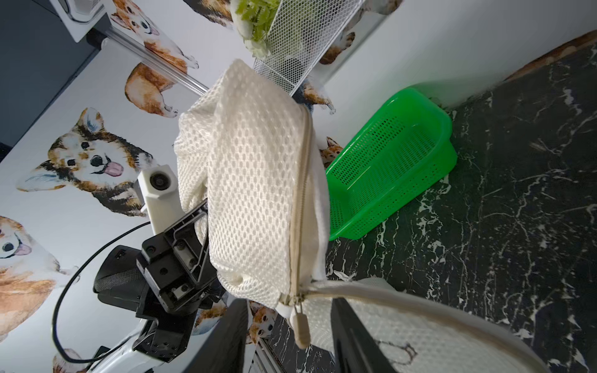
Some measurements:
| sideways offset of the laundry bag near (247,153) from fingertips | 1 inch left |
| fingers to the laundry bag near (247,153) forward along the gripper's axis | 2 inches |
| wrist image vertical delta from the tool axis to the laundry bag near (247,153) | 2 inches up |
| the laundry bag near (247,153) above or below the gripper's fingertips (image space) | above |
